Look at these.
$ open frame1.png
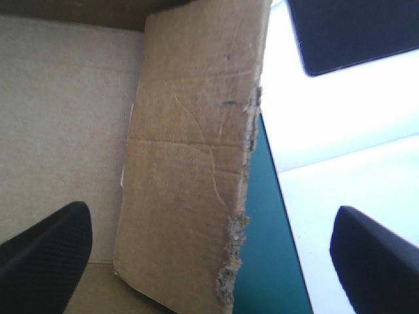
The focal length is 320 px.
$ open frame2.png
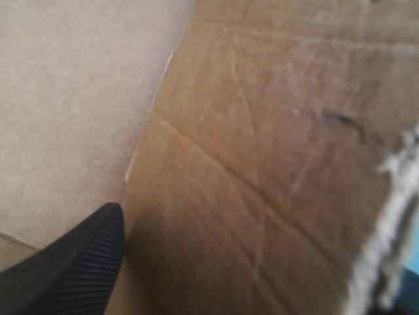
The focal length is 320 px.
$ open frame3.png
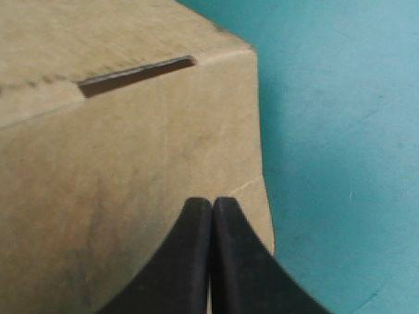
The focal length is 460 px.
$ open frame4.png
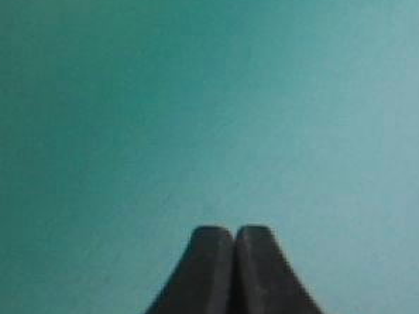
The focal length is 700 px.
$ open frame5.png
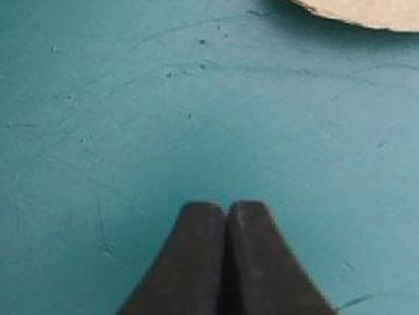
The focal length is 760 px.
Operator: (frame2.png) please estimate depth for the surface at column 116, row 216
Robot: approx. 11.0 cm
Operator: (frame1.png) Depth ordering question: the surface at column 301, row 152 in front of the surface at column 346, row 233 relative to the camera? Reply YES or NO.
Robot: NO
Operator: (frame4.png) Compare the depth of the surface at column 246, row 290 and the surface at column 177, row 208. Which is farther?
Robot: the surface at column 177, row 208
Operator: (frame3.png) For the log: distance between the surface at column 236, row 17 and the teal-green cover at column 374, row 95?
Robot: approx. 9.1 cm
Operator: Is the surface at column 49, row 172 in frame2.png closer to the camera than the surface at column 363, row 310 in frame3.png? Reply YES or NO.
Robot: YES
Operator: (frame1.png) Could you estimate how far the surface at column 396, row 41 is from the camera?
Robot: approx. 27.1 cm
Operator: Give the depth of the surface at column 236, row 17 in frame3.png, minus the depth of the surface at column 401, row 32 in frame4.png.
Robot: -16.8 cm
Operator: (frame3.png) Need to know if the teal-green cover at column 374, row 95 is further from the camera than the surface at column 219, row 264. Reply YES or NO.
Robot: YES
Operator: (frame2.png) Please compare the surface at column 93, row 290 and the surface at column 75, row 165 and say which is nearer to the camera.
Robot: the surface at column 93, row 290
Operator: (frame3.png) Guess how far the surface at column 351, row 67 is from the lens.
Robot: approx. 25.3 cm
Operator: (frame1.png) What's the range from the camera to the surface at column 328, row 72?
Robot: approx. 26.7 cm
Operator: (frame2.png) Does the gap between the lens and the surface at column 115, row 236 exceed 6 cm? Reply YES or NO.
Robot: YES
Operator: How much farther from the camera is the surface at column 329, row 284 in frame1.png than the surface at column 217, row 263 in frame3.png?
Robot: 15.9 cm
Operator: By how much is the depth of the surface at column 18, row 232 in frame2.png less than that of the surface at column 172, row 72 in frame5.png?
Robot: 7.8 cm
